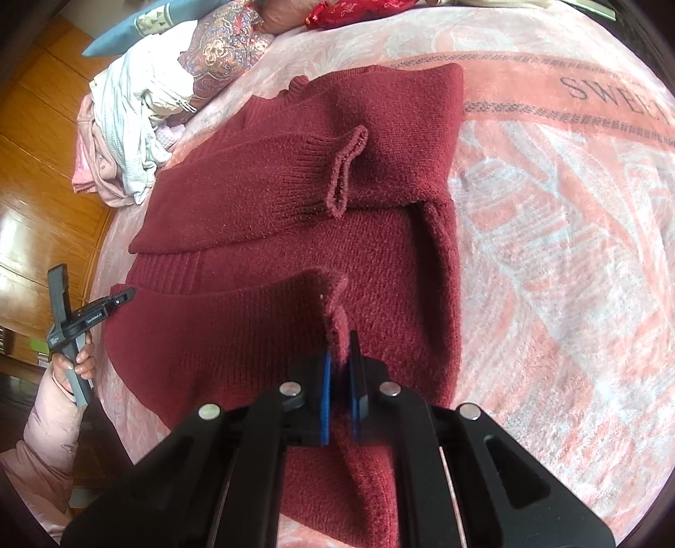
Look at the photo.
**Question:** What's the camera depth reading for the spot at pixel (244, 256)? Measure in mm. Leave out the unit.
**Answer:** 210

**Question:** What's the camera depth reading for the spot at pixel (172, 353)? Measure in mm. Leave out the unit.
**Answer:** 211

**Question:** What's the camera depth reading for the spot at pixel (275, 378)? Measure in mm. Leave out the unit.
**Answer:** 152

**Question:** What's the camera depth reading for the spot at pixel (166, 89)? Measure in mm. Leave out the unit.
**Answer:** 344

